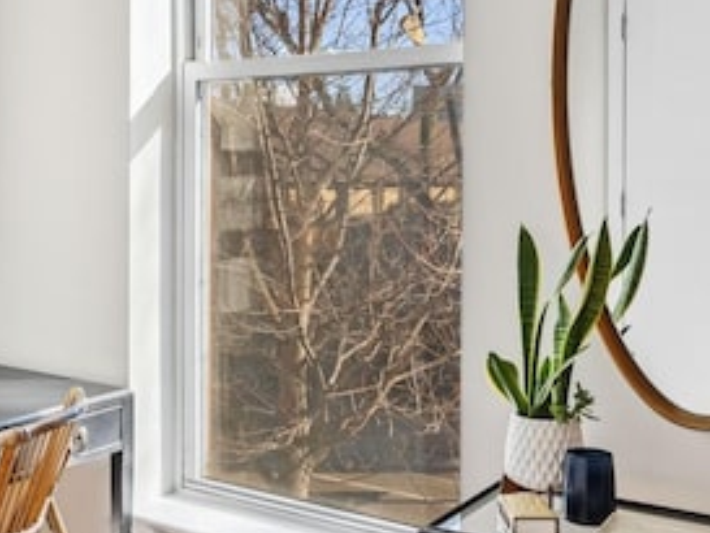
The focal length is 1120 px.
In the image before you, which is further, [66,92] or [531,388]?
[66,92]

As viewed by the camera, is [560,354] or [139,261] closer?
[560,354]

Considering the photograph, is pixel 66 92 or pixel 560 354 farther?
pixel 66 92

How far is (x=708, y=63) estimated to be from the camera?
6.28ft

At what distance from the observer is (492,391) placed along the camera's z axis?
7.07 ft

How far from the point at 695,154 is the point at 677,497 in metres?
0.58

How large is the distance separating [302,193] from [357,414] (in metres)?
0.53

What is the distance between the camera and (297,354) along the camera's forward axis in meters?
2.66

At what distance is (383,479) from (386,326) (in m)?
0.35

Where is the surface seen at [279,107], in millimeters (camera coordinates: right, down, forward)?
(-181, -374, 2655)

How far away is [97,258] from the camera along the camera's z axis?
8.99 ft

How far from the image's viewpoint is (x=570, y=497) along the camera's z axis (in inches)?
69.3

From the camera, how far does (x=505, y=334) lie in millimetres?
2146

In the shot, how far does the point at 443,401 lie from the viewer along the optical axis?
96.3 inches

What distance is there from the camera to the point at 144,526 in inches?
105

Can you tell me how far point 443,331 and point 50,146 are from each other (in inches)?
44.9

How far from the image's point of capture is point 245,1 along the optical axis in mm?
2727

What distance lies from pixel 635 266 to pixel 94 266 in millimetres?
1373

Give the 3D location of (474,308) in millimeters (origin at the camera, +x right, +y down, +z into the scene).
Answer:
(227, 82, 2186)

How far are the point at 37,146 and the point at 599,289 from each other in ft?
5.31

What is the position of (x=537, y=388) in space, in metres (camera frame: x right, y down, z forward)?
(0.30, 0.20, 1.89)
